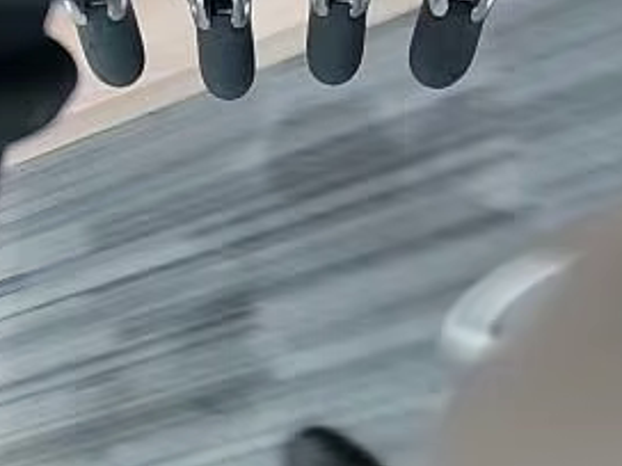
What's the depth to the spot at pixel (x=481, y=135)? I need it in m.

In camera coordinates, the spot at pixel (x=481, y=135) has a depth of 0.650 meters.

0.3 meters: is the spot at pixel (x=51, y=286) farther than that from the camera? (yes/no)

yes

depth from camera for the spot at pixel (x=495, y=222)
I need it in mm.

The depth of the spot at pixel (x=495, y=222) is 644 millimeters.

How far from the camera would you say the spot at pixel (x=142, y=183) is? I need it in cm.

From the viewpoint of this photo, the spot at pixel (x=142, y=183) is 68.7 centimeters away.

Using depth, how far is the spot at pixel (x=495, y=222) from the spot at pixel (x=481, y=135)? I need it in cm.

The direct distance between the spot at pixel (x=495, y=222) and the spot at pixel (x=481, y=135) works out to 7.5 centimeters.

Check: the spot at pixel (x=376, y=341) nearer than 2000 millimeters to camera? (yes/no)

yes

